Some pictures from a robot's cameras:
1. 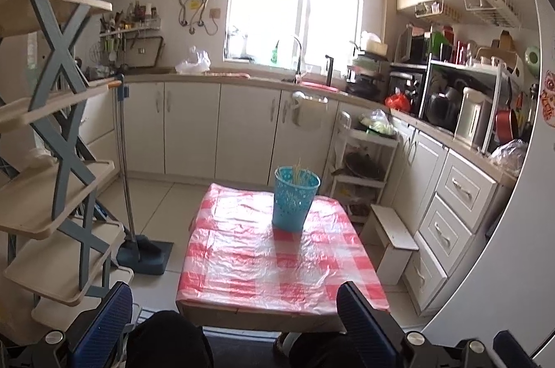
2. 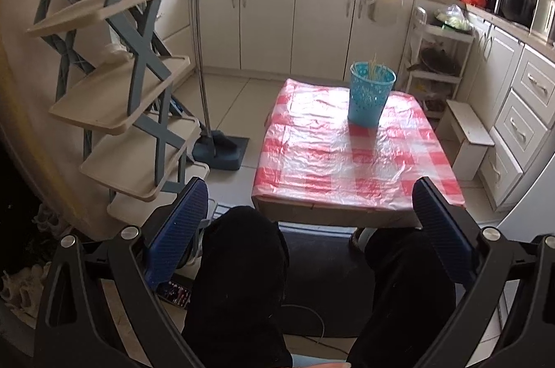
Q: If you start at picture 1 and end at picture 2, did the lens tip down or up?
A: Down
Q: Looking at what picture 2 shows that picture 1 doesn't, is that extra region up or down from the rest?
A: Down
